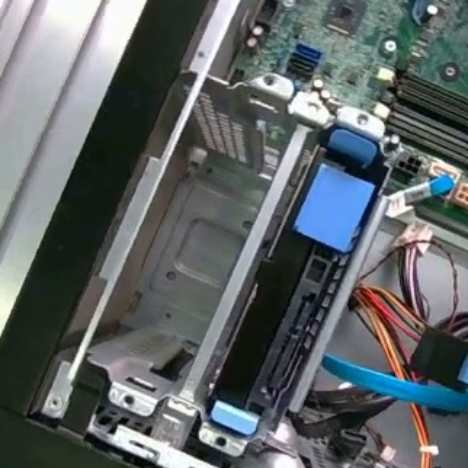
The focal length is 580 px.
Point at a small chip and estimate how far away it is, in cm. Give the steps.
Position in the image: (345, 16)
Opposite edges: (328, 6), (361, 19)
Size in pixels = √((361 - 328)² + (19 - 6)²) = 35 px
True size ≈ 2.1 cm
Depth = focal length · true size / size in pixels = 580 · 2.1 / 35 = 34.8 cm
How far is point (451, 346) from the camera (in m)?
0.161
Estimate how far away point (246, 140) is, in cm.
28.5
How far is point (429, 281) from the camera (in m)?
0.362
